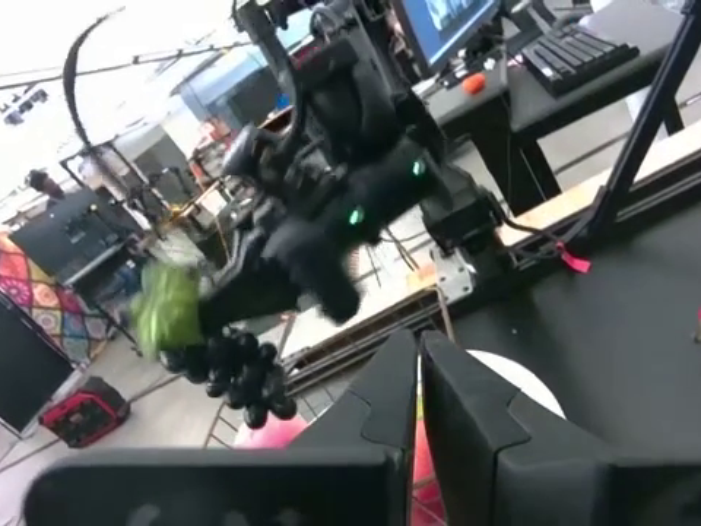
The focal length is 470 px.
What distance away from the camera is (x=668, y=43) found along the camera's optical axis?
0.770 m

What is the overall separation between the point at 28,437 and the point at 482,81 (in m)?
4.837

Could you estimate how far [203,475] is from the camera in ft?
0.115

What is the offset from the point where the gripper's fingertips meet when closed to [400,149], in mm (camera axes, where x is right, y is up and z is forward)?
(21, 103, 237)

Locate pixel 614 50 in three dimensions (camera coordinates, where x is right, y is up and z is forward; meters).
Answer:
(0.469, 0.378, 0.813)

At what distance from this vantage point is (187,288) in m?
0.323

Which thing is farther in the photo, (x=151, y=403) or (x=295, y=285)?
(x=151, y=403)

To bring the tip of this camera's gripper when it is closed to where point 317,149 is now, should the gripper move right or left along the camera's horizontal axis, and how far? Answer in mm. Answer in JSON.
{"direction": "left", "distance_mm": 39}

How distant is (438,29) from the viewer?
0.885 meters

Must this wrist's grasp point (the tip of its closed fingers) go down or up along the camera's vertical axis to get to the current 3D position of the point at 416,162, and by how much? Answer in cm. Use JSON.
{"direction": "up", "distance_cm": 9.2}

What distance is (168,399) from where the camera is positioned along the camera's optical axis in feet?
10.869

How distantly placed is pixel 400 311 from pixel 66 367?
5.002 m

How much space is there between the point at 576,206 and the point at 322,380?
0.442 m

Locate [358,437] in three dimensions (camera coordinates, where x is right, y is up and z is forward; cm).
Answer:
(0.1, -2.2, 6.0)

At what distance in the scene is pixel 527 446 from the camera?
5.6cm

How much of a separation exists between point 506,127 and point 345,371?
585 millimetres

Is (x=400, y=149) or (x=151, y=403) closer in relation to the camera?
(x=400, y=149)

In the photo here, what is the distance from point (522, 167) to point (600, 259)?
475 millimetres

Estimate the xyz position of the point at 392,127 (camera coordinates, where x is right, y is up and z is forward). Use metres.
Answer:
(0.031, 0.098, 0.342)

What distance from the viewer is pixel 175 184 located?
470.1 centimetres

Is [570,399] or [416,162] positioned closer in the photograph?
[416,162]

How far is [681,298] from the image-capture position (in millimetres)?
427

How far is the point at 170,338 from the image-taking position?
1.040 ft

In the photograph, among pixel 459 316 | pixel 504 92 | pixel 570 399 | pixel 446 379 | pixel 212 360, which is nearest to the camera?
pixel 446 379

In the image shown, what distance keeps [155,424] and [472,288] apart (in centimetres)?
304.3

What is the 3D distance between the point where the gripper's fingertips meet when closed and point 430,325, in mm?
543

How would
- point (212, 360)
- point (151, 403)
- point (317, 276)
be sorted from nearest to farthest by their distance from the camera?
point (317, 276)
point (212, 360)
point (151, 403)
